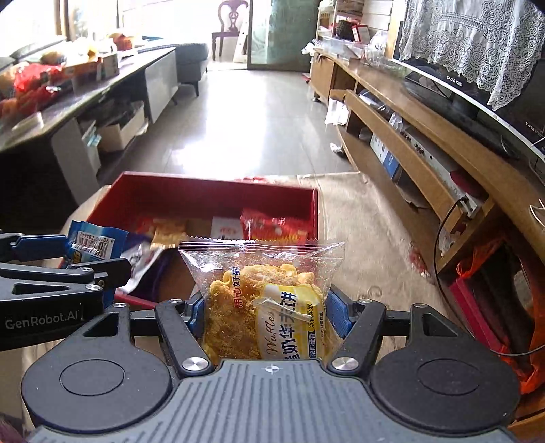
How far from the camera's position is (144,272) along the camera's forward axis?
0.255 m

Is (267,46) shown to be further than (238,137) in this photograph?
Yes

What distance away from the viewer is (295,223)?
255mm

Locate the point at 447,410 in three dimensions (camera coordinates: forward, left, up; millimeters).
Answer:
(33, -36, -37)

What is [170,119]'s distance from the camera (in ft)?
4.066

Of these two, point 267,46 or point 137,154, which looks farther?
point 267,46

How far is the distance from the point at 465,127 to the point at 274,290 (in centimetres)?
66.9

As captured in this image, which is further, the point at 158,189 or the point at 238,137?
the point at 238,137

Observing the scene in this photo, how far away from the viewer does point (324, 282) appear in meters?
0.122

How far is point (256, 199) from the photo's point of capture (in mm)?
323

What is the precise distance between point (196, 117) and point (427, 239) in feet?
4.107

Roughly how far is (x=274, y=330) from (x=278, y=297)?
0.015 meters

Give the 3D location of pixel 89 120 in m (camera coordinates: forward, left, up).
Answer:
(0.588, 0.572, 0.343)

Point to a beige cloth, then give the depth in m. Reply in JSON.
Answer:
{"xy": [360, 218], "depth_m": 0.370}

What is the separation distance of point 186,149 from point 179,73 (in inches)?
29.66

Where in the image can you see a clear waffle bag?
(264,300)

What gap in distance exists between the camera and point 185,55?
1259 millimetres

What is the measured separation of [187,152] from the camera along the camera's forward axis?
100.1cm

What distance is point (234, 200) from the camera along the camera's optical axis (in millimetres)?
327
